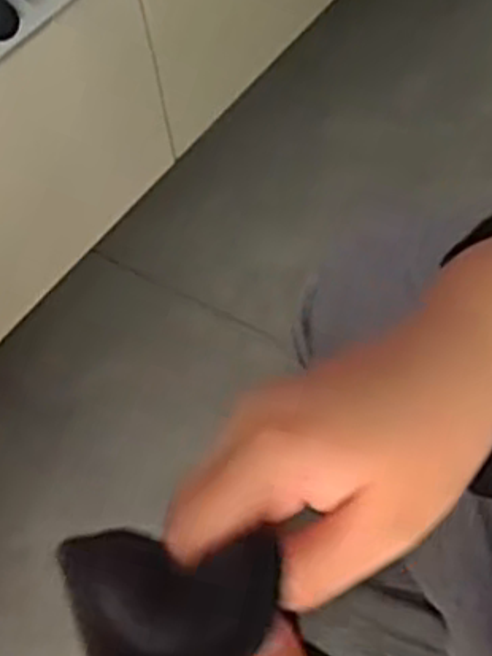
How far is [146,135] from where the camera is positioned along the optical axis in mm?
887

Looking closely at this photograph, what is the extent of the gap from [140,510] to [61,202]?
1.013ft

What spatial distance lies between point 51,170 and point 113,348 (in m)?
0.25

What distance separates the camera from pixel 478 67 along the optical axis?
1.37 meters

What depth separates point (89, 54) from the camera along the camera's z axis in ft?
2.61

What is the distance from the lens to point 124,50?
2.676 feet

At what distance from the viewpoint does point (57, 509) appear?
3.101ft

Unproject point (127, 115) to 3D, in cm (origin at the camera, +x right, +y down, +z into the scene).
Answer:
(-10.1, -18.3, 85.9)

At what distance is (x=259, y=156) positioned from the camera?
1236 mm

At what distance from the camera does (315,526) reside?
289 mm

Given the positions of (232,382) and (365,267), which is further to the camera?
(232,382)

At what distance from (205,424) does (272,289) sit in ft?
0.64

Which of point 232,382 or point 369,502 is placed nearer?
point 369,502

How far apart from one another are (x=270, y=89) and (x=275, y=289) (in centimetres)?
26.6

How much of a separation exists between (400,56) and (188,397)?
2.023ft

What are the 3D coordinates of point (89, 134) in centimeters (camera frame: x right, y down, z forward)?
(-13.0, -16.3, 84.3)

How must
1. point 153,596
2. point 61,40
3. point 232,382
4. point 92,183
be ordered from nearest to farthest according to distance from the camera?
point 153,596, point 61,40, point 92,183, point 232,382

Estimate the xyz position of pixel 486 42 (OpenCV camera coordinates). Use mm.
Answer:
(338, -403, 1364)

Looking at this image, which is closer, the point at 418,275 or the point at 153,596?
the point at 153,596

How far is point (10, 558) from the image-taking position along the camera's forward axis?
942 mm

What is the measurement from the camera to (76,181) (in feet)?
2.81

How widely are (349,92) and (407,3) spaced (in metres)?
0.20

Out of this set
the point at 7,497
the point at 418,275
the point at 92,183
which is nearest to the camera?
the point at 418,275
